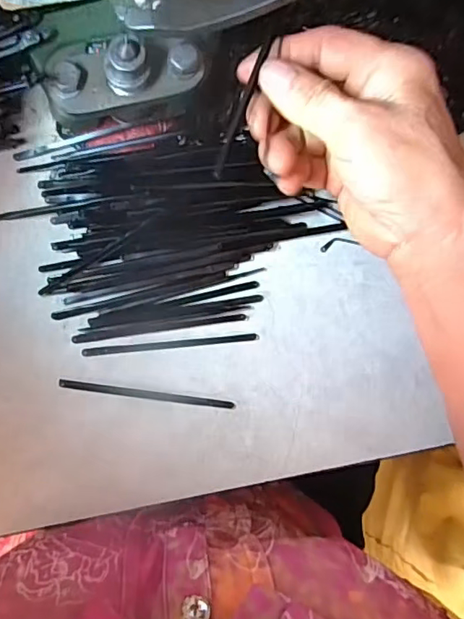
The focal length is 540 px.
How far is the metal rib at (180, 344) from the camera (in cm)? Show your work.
Endpoints: (81, 352), (258, 337)
True size ≈ 10.3 cm
Size in pixels = sqrt((258 - 81)^2 + (352 - 337)^2) = 178 px
Depth = focal length * true size / size in pixels = 540 * 10.3 / 178 = 31.2 cm
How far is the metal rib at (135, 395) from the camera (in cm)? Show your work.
Endpoints: (58, 383), (235, 407)
True size ≈ 10.3 cm
Size in pixels = sqrt((235 - 58)^2 + (407 - 383)^2) = 179 px
Depth = focal length * true size / size in pixels = 540 * 10.3 / 179 = 31.1 cm
